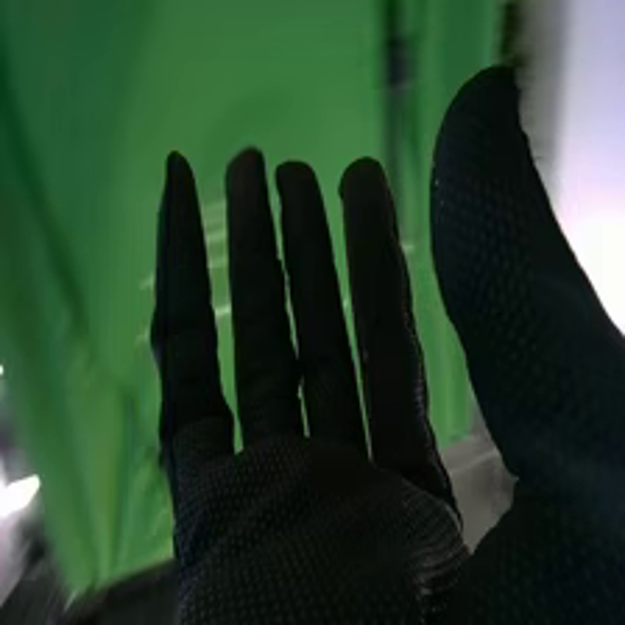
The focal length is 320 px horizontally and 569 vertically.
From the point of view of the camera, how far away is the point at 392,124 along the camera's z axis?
0.386 meters

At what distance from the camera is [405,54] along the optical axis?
1.209 ft

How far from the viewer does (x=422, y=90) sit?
38.1 cm
